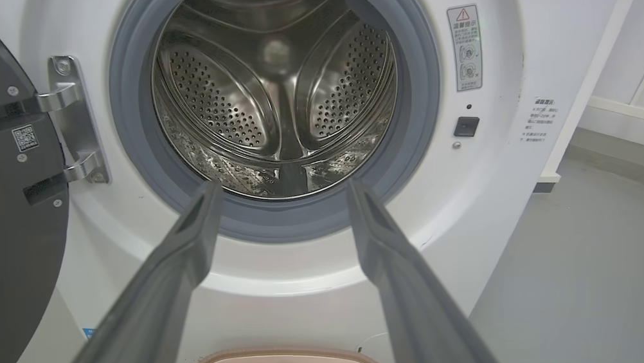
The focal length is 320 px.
farther target (the point at (x=628, y=181), the point at (x=468, y=17)): The point at (x=628, y=181)
the point at (x=468, y=17) to the point at (x=337, y=146) dist: 47.9 centimetres
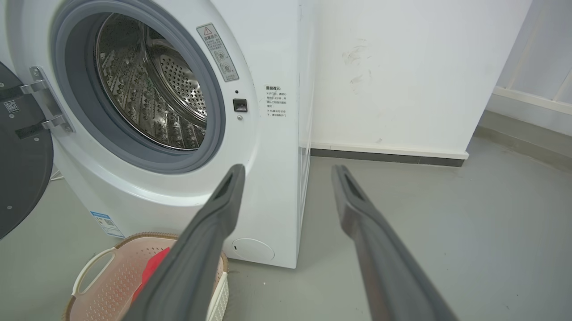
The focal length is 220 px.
farther target (the point at (x=43, y=37), the basket at (x=107, y=277)): The basket at (x=107, y=277)
the point at (x=43, y=37) to the basket at (x=107, y=277) dist: 50.9 centimetres
